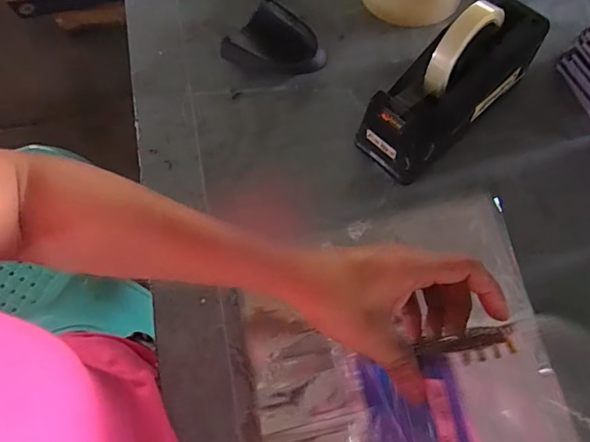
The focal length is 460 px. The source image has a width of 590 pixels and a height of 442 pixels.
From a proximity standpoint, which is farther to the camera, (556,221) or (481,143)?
(481,143)

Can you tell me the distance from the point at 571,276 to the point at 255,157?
13.45 inches

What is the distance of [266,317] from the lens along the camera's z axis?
42.9 centimetres

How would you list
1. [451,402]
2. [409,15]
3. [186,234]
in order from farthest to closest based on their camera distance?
[409,15] → [186,234] → [451,402]

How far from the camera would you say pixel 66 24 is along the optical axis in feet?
5.66

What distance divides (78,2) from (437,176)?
5.284 ft

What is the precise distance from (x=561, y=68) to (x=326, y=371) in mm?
434

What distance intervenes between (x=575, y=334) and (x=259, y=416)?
295 millimetres

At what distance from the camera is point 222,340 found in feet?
1.42

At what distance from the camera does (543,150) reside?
0.48 m

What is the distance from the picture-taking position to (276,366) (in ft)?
1.38

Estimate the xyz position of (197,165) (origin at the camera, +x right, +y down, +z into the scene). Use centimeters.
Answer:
(-10.5, -6.1, 50.7)

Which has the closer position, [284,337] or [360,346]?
[360,346]

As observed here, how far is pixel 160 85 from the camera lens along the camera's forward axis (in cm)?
54.5

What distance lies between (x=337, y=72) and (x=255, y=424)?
14.89 inches

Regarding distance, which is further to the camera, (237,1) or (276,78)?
(237,1)

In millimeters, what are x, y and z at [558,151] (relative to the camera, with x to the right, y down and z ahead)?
(286, -75, 480)

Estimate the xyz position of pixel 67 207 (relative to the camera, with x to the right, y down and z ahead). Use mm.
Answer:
(-139, -9, 294)

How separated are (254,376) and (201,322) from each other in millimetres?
70

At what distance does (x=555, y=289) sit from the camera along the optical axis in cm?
43.2

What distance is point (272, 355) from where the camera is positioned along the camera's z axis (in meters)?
0.42

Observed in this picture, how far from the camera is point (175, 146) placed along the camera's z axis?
0.52 metres

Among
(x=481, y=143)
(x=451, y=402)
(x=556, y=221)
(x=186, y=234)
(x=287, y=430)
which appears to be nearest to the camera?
(x=451, y=402)
